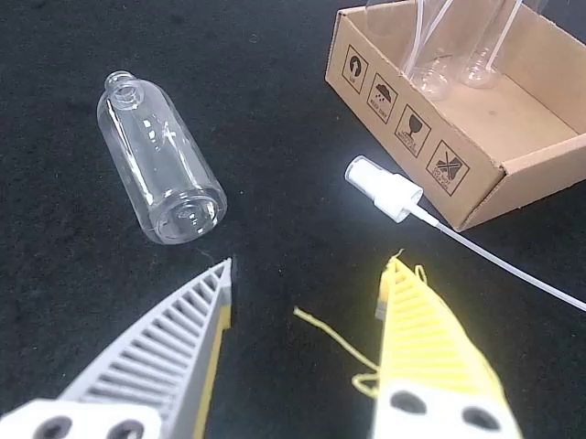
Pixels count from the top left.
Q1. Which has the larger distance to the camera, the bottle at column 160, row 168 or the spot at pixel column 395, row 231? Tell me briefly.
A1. The spot at pixel column 395, row 231 is further away.

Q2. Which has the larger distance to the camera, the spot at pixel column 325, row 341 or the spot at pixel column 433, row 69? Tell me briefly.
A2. The spot at pixel column 433, row 69 is further away.

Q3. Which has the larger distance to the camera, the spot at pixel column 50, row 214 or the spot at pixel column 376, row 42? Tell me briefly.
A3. The spot at pixel column 376, row 42 is further away.

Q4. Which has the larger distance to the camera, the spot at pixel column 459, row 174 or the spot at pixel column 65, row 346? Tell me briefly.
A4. The spot at pixel column 459, row 174 is further away.

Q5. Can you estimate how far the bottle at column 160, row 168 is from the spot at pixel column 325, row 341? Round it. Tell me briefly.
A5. Close to 11 cm.

